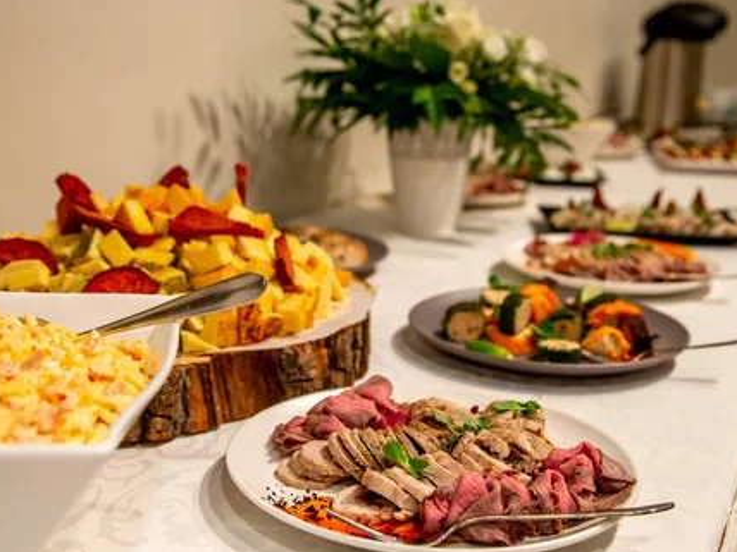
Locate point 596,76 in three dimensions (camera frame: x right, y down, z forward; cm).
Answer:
(94, -83, 377)

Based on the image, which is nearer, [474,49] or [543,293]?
[543,293]

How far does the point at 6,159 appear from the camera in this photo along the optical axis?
117cm

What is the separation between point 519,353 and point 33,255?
21.2 inches

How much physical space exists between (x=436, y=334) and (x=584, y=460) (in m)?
0.40

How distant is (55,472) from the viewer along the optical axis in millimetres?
470

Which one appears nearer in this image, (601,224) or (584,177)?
(601,224)

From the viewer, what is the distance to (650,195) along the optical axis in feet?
7.36

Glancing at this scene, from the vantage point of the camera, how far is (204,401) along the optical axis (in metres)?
0.86

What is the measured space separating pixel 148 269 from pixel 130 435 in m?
0.18

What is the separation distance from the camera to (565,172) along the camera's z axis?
7.68 ft

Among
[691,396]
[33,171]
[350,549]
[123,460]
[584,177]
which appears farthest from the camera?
[584,177]

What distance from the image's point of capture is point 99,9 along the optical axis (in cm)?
127

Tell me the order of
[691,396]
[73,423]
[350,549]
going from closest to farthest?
[73,423], [350,549], [691,396]

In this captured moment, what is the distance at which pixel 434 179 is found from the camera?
5.32 ft

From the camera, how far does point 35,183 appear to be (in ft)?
3.99

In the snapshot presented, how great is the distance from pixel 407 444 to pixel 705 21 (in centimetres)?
332

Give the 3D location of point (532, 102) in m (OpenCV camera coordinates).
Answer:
(0.28, -0.29, 1.53)

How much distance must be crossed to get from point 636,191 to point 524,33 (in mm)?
842

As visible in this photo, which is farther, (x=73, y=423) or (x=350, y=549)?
(x=350, y=549)

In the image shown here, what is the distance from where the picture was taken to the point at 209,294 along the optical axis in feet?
2.46

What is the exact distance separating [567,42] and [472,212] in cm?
163

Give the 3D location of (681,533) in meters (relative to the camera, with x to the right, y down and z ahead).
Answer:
(0.24, 0.20, 0.70)
